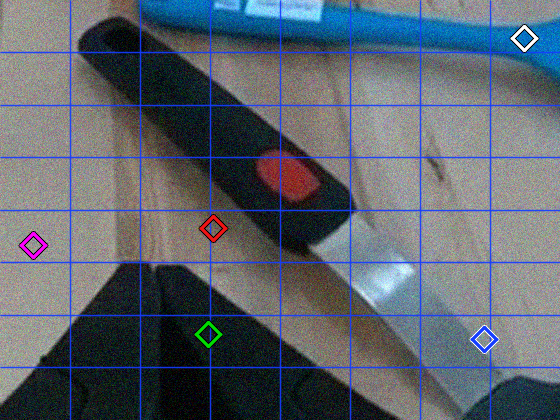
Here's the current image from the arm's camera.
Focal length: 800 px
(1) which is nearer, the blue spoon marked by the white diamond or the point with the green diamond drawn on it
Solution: point with the green diamond drawn on it
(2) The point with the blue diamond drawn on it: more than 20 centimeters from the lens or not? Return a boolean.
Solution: True
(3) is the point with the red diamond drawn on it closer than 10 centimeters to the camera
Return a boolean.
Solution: False
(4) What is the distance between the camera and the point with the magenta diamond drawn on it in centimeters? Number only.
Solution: 24.6
